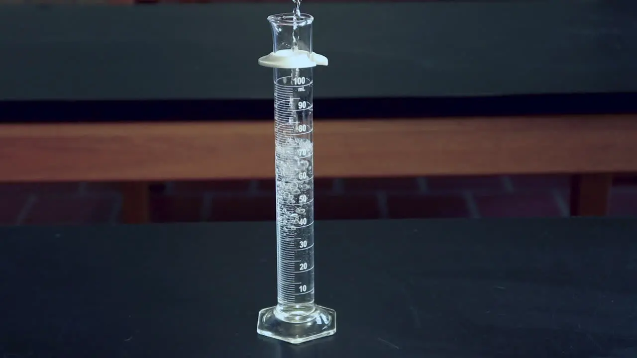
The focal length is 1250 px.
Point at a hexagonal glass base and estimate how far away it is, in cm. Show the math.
Pixel: (297, 325)
Endpoints: (257, 325), (336, 324)
Size in the image = sqrt((336 - 257)^2 + (325 - 324)^2) = 79 px
Actual size: about 6.2 cm
Distance from the camera = focal length * actual size / size in the image = 1250 * 6.2 / 79 = 98.1 cm
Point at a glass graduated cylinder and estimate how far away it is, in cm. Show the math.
Pixel: (295, 184)
Endpoints: (292, 13), (297, 342)
Size in the image = sqrt((297 - 292)^2 + (342 - 13)^2) = 329 px
Actual size: about 25.5 cm
Distance from the camera = focal length * actual size / size in the image = 1250 * 25.5 / 329 = 96.9 cm
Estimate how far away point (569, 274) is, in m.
1.078
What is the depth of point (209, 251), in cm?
112.7
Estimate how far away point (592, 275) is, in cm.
107.3
